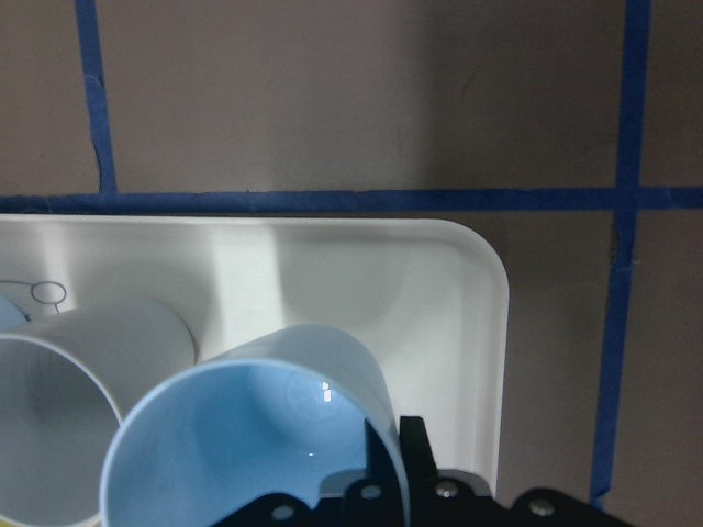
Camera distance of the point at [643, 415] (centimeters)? Approx. 24.8 centimeters.
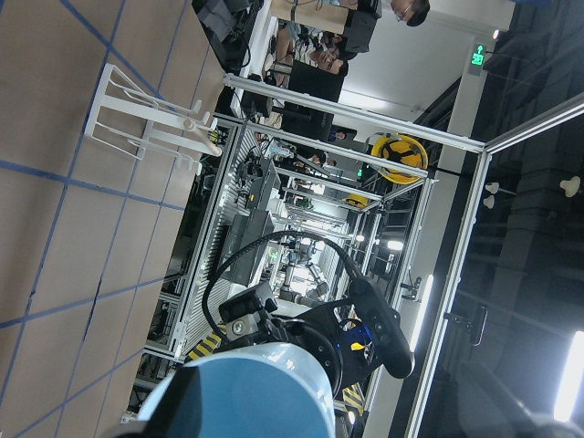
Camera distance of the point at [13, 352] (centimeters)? Approx. 69.1 centimeters.
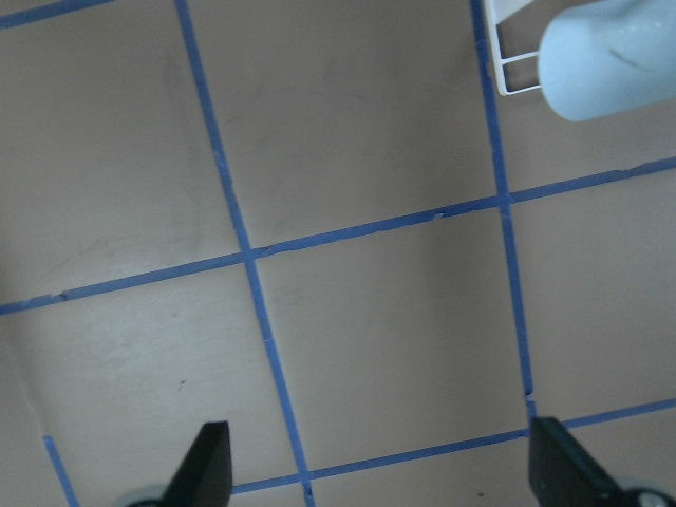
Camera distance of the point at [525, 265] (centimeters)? Approx. 45.8 centimeters.
